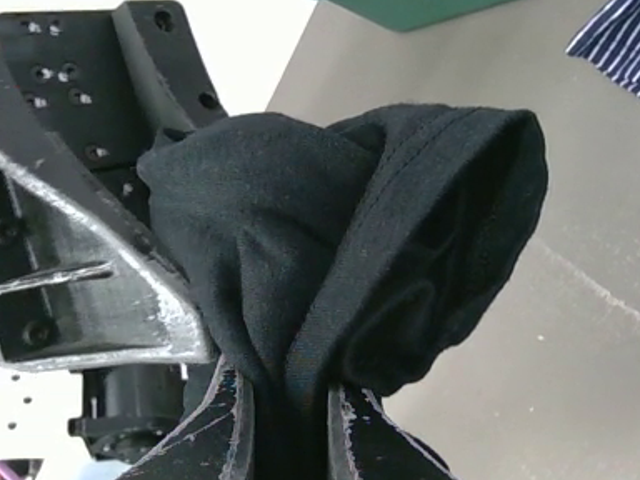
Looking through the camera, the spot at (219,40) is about 69.8 centimeters away.
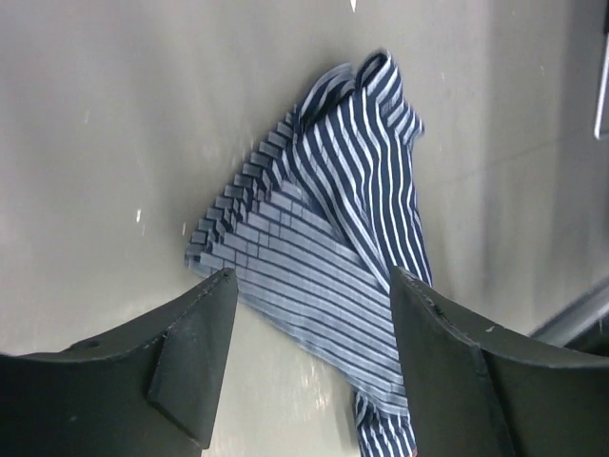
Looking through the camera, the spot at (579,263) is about 38.3 centimeters away.
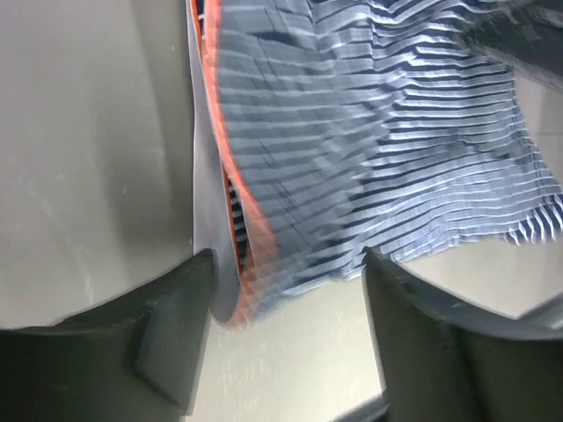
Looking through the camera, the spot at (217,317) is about 16.8 centimeters away.
